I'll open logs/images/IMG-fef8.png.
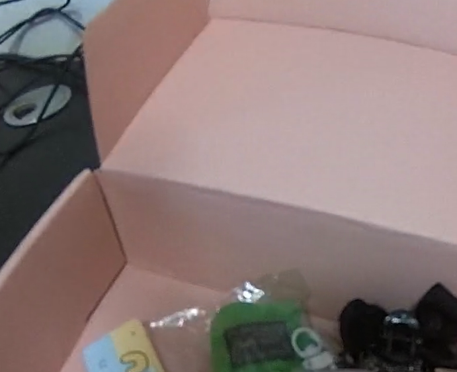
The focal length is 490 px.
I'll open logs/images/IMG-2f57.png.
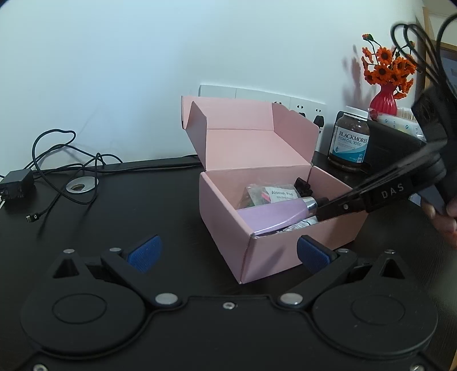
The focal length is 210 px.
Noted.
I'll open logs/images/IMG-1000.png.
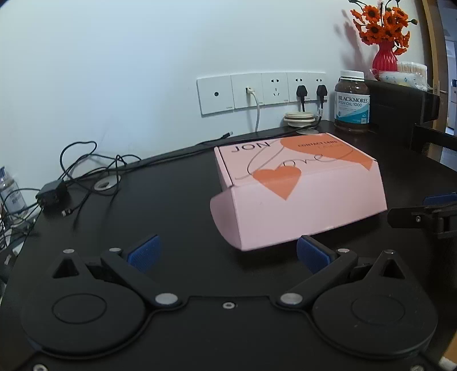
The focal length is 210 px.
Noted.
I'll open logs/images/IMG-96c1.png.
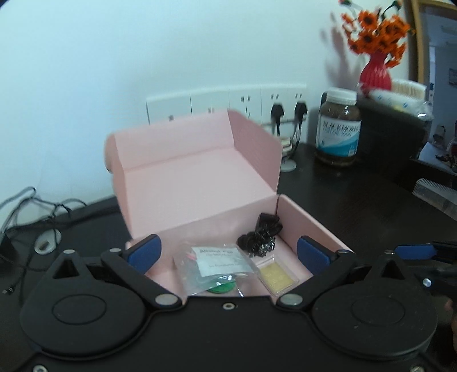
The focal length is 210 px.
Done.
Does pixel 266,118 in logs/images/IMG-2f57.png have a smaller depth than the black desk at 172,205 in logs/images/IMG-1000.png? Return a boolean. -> False
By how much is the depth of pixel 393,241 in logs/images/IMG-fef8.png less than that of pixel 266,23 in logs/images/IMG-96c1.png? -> 0.228 metres.
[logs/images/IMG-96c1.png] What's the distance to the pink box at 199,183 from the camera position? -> About 0.252 metres.
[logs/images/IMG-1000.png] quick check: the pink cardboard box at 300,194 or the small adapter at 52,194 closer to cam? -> The pink cardboard box.
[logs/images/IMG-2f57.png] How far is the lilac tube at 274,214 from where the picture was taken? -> About 0.218 metres.
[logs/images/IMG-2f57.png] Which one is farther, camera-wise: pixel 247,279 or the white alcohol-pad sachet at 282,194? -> The white alcohol-pad sachet at 282,194.
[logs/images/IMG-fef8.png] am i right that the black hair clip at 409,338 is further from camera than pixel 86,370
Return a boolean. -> False
